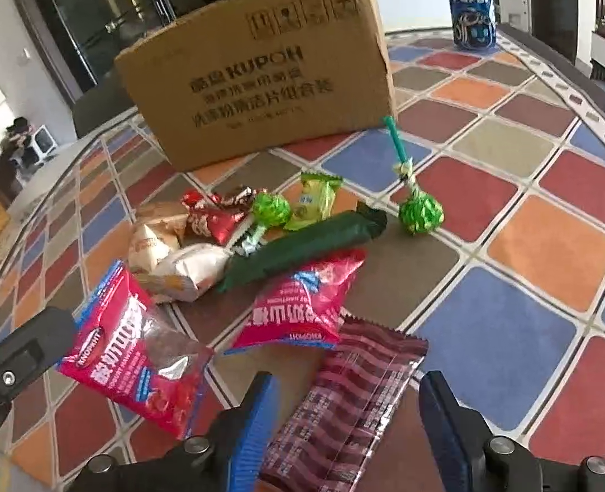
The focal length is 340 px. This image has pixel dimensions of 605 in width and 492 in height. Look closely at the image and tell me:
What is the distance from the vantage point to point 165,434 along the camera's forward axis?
0.160m

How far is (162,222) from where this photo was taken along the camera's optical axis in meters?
0.232

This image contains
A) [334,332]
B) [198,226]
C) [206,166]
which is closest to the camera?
[334,332]

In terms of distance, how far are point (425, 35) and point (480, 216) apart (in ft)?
1.487

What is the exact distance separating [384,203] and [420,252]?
0.050 meters

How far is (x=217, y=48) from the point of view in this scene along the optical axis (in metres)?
0.241

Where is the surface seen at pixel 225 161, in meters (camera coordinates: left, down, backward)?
(0.079, -0.085, -0.337)

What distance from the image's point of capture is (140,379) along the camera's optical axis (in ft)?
0.458

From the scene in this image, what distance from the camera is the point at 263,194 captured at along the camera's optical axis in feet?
0.748

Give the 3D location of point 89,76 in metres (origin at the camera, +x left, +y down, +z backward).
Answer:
(1.271, -1.018, -1.561)

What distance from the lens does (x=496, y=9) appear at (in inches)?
94.35

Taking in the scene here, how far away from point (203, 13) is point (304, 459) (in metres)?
0.296

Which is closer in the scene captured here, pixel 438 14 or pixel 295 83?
pixel 295 83

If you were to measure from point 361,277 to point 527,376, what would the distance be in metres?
0.102

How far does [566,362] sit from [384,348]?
8.6 centimetres

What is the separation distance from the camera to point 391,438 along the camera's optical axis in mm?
122

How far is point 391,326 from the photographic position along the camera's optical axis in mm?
162

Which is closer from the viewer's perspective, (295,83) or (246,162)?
(295,83)

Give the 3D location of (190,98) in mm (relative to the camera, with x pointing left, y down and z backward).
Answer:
(103, -134, -279)

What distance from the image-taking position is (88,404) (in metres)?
0.193

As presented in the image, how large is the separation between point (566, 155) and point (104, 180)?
0.570 m

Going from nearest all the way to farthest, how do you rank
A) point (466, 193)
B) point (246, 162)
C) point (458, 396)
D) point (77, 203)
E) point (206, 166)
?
1. point (458, 396)
2. point (466, 193)
3. point (246, 162)
4. point (206, 166)
5. point (77, 203)

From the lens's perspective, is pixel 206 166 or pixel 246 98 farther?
pixel 206 166
